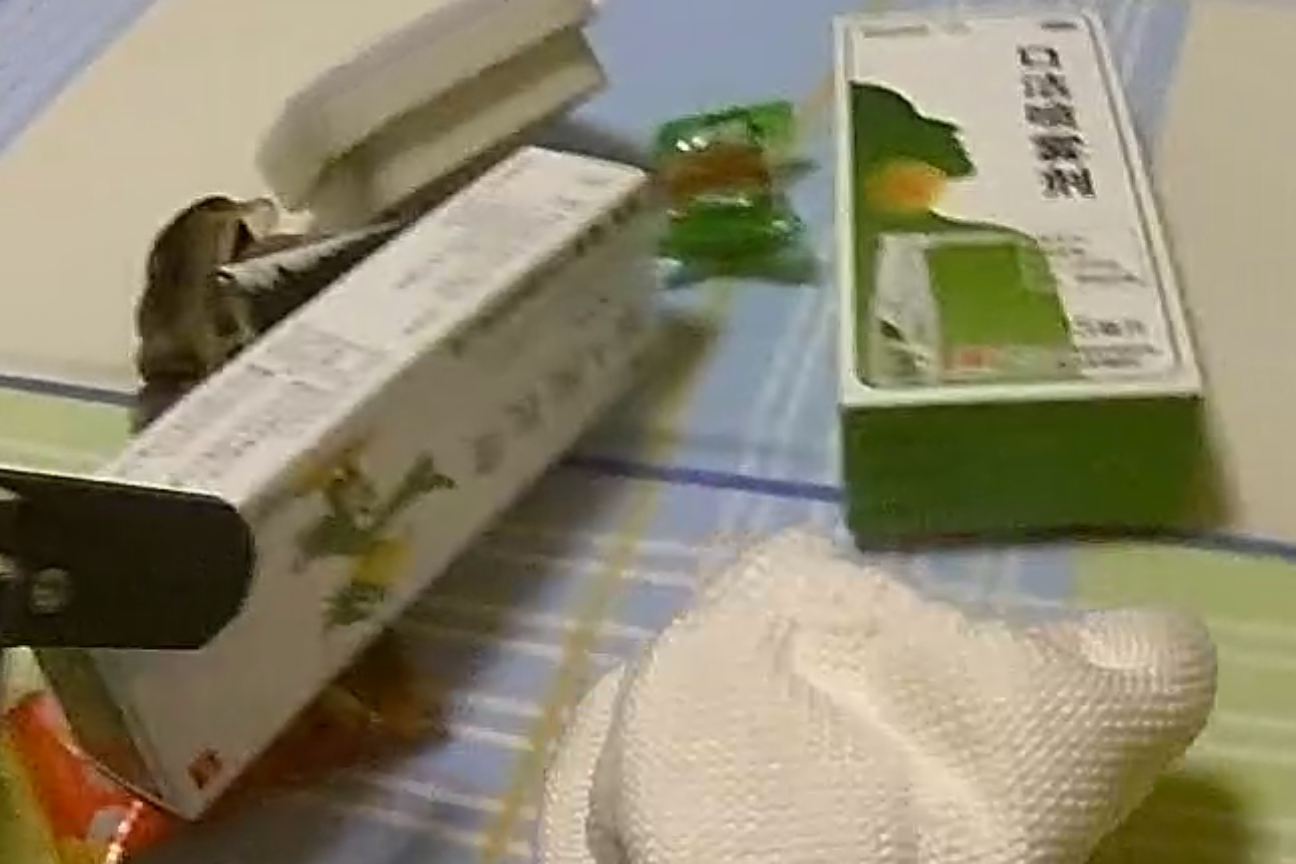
For moving the white cloth at <849, 780> to the long white-green box at <1016, 329>, state the direction in the image: up or down. -> up
With the long white-green box at <1016, 329> as the destination, does the white cloth at <849, 780> travel closer to the camera or farther from the camera? -> farther
Does the long white-green box at <1016, 329> come in wider than 10 cm? True or false? -> False
State which way the white cloth at <849, 780> must move sideways for it to be horizontally centred in the photo. -> left
